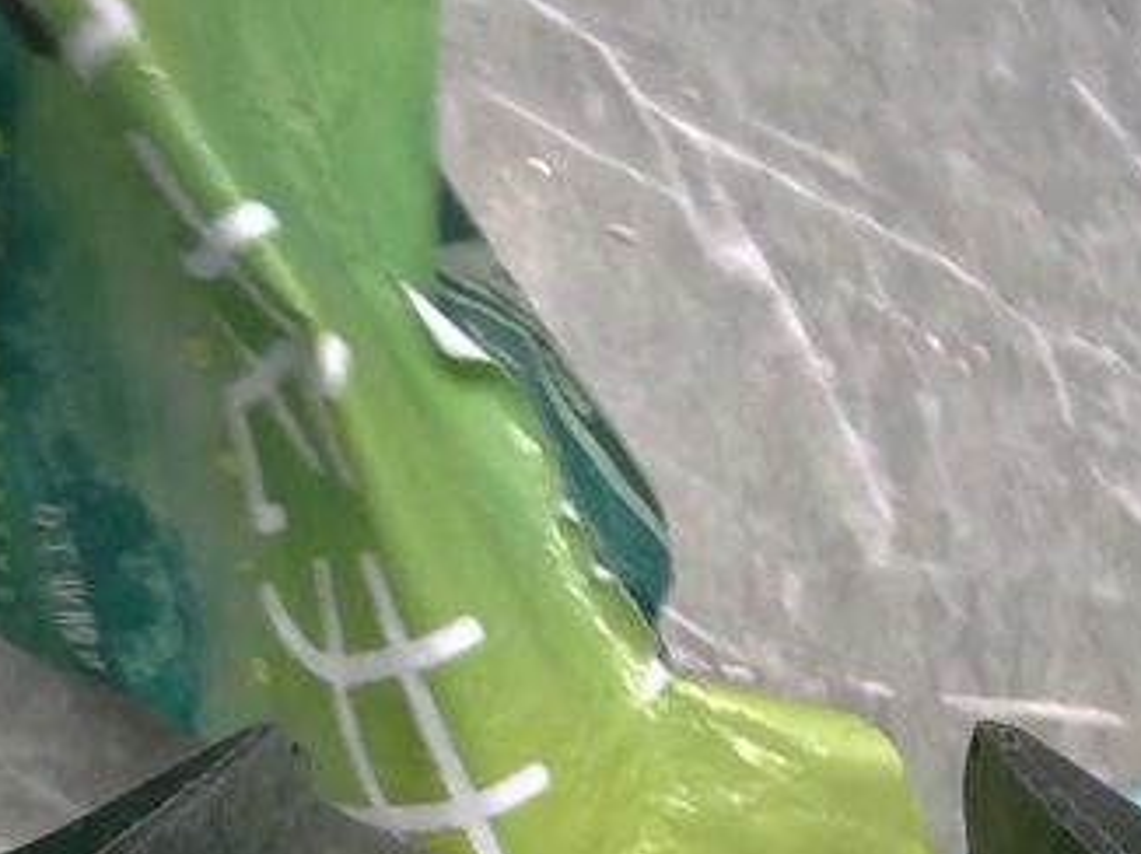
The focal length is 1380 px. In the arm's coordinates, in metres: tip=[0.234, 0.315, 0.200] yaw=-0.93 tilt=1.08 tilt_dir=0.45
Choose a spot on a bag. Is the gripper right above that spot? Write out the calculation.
Bag: at (68, 40)
Going straight down, the gripper lands at: (613, 767)
Gap right in the image: about -0.061 m
Gap up in the image: about 0.070 m
Image right, in the arm's axes = (cos(yaw), sin(yaw)) = (cos(-0.93), sin(-0.93)) = (0.598, -0.802)
Image up, in the arm's axes = (-sin(yaw), cos(yaw)) = (0.802, 0.598)
Move = gap right * image right + gap up * image up = -0.061 * (0.598, -0.802) + 0.070 * (0.802, 0.598) = (0.020, 0.091) m
New position = tip + move = (0.234, 0.315) + (0.020, 0.091) = (0.254, 0.406) m
Length of the move = sqrt(0.020^2 + 0.091^2) = 0.093 m
Lined up (within 0.02 m)? 0.093 >= 0.02, so no
